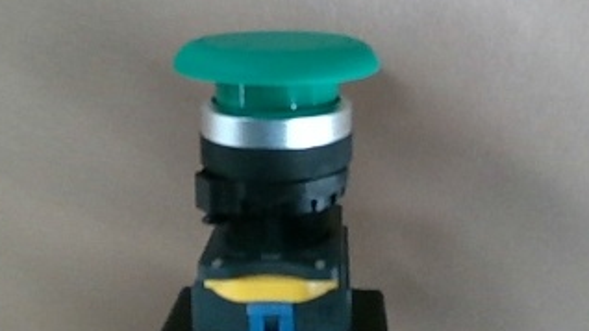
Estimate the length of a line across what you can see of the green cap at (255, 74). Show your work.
True size ~ 3.4 cm
Opposite edges: (182, 74), (371, 74)
Size in the image = 371 - 182 = 189 px
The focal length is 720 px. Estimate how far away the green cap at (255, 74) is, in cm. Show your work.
Distance = focal length * true size / size in the image = 720 * 3.4 / 189 = 13.0 cm
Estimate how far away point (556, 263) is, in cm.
19.7
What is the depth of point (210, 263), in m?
0.128
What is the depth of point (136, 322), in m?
0.203
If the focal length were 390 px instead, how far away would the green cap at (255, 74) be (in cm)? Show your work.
Distance = focal length * true size / size in the image = 390 * 3.4 / 189 = 7.0 cm
